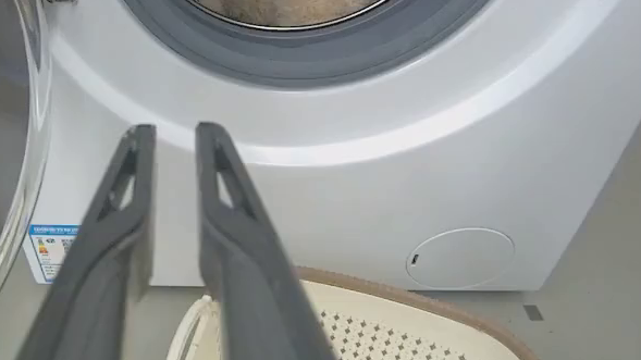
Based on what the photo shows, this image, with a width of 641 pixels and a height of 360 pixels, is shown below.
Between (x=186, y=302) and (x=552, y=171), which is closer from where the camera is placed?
(x=552, y=171)

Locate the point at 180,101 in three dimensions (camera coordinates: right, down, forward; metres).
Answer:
(-0.131, -0.072, 0.488)

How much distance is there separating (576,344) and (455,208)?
0.249 m

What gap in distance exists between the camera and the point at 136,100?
478 millimetres

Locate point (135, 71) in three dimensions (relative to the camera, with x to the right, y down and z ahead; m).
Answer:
(-0.166, -0.097, 0.459)

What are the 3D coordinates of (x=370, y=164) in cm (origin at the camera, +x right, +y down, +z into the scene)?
(4.6, -1.5, 55.0)

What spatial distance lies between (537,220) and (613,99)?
15.8cm

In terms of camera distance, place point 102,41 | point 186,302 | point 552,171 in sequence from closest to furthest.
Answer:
point 102,41, point 552,171, point 186,302

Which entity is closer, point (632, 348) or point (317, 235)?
point (317, 235)

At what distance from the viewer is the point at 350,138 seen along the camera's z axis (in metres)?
0.541

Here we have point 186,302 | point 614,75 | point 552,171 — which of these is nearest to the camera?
point 614,75

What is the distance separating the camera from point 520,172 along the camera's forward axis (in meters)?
0.580

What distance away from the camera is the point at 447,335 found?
1.826ft

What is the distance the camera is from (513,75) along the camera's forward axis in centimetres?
51.3

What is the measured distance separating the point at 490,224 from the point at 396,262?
0.108 m

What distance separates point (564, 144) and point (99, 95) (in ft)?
1.426

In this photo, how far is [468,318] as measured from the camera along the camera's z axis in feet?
1.769

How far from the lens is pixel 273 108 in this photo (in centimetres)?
50.9

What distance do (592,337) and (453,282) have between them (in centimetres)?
17.4

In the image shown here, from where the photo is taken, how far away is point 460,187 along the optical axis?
1.928ft

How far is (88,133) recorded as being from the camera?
0.474 metres

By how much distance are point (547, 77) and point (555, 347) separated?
360 millimetres

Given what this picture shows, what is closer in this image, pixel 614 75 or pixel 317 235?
pixel 614 75
